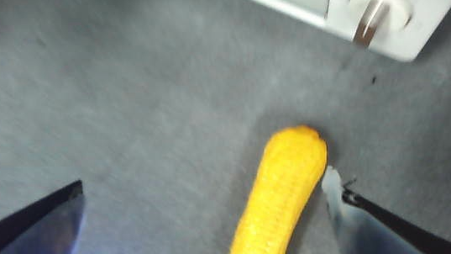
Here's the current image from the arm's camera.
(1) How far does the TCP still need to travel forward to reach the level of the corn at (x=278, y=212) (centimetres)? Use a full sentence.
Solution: The gripper's remaining advance to be level with the corn at (x=278, y=212) is 10.8 centimetres.
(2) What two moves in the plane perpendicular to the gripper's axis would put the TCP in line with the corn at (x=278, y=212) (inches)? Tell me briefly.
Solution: Go 1.9 inches right and 3.3 inches down.
